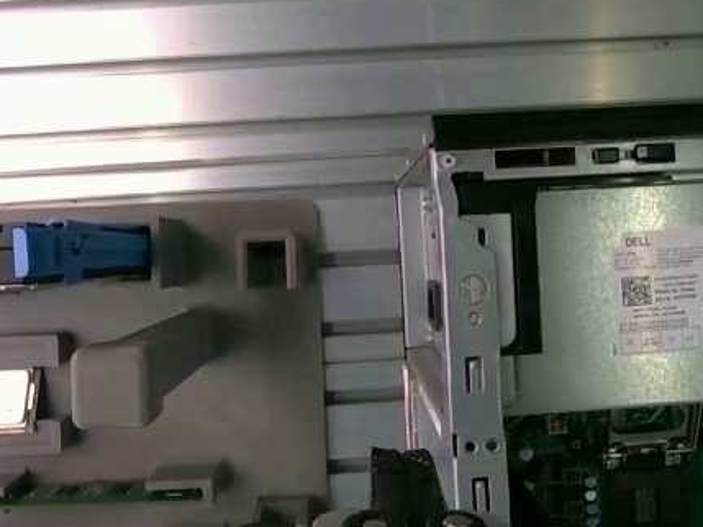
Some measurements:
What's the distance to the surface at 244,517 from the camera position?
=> Maybe 0.38 m.
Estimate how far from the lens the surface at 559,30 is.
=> About 0.37 m from the camera.
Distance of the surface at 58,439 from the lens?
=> Estimated at 0.36 m.
